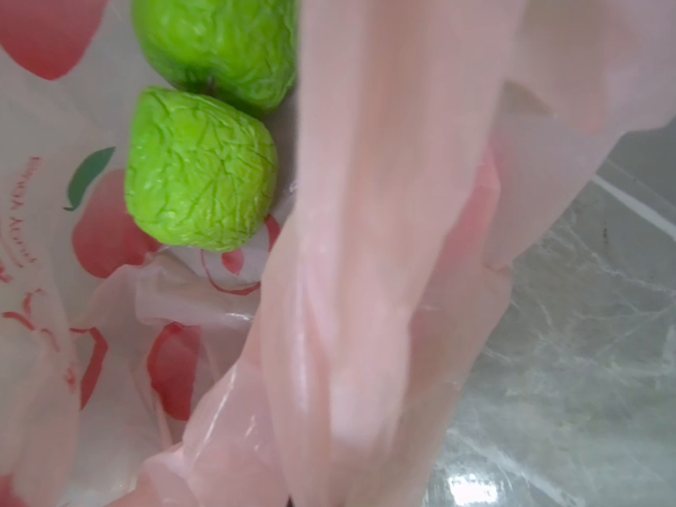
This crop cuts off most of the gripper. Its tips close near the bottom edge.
The planar move that aligns the end effector with the green apple at 202,151 is 4 centimeters left and 7 centimeters up.
In the pointing direction, the distance still to close between the jaws and the green apple at 202,151 is 9 centimeters.
